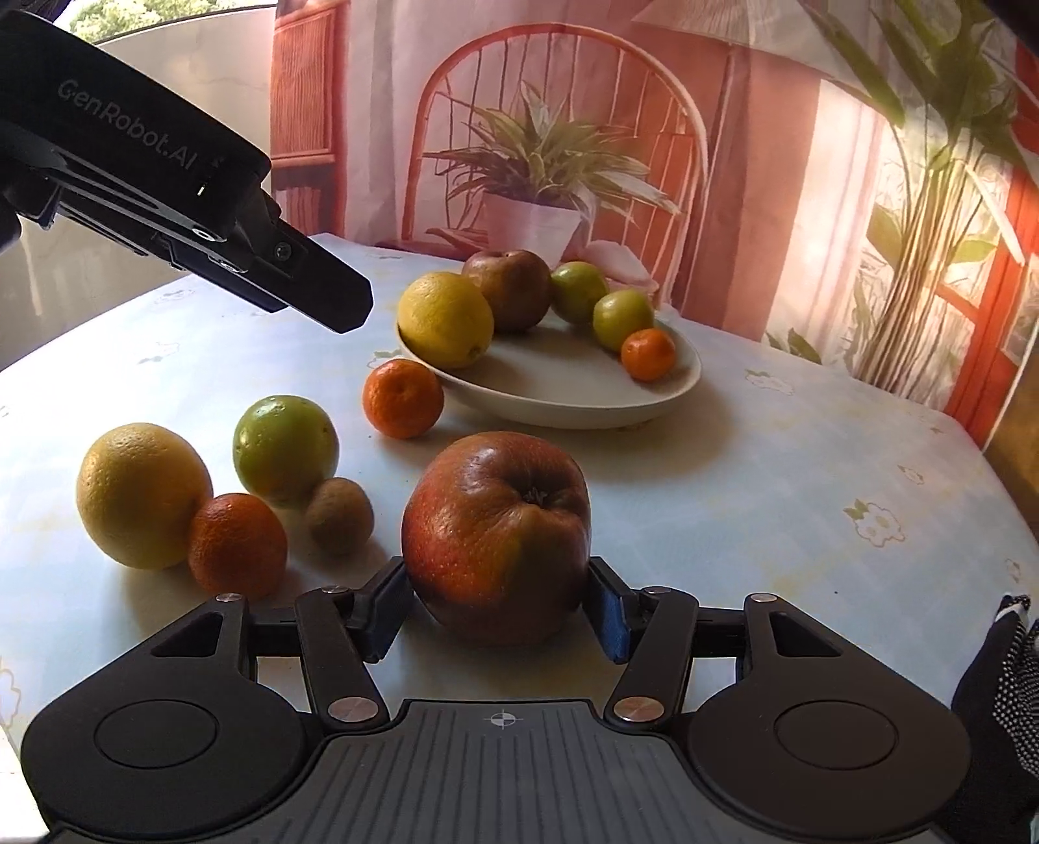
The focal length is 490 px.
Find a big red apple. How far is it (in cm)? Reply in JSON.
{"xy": [497, 533], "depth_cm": 10.9}
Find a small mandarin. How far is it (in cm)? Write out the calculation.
Location: (648, 354)
Edges: (637, 331), (661, 379)
Size in pixels = √((661 − 637)² + (379 − 331)²) = 54 px
Real size ≈ 3.4 cm
Depth = focal length × real size ÷ size in pixels = 490 × 3.4 ÷ 54 = 30.9 cm
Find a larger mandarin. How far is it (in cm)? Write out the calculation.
Location: (403, 398)
Edges: (373, 369), (431, 427)
Size in pixels = √((431 − 373)² + (427 − 369)²) = 82 px
Real size ≈ 4.0 cm
Depth = focal length × real size ÷ size in pixels = 490 × 4.0 ÷ 82 = 23.9 cm
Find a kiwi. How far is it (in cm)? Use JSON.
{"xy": [339, 515], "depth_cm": 16.5}
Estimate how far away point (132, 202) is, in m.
0.067
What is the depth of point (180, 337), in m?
0.325
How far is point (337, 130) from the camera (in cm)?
60.6
